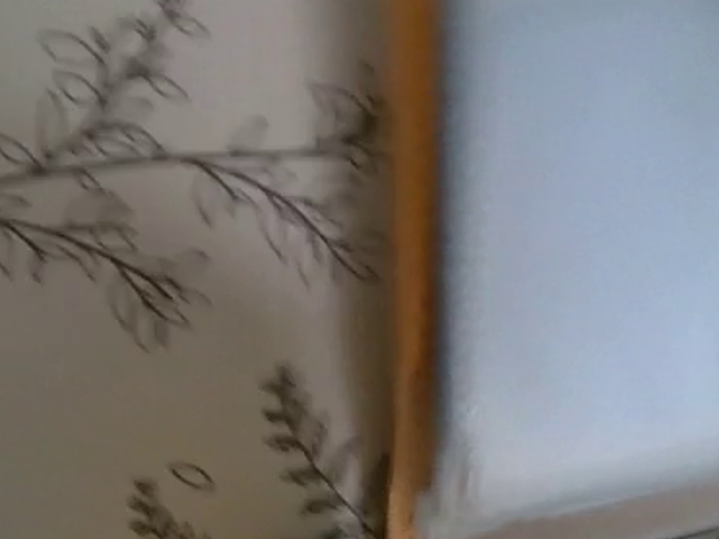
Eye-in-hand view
The z-distance from the camera to the point at column 82, row 365 is 3.0 in.
From the lens, the point at column 603, row 305 is about 3.6 in away.
In this image, the depth of the point at column 417, row 431 is roughly 3.5 in.
The scene depth at the point at column 72, row 534 is 3.1 in.
Relative to the camera, the point at column 626, row 315 sits at a depth of 3.6 in.
In this image, the depth of the point at column 528, row 280 is roughly 3.5 in.
The point at column 187, row 200 lies at roughly 3.1 in from the camera.
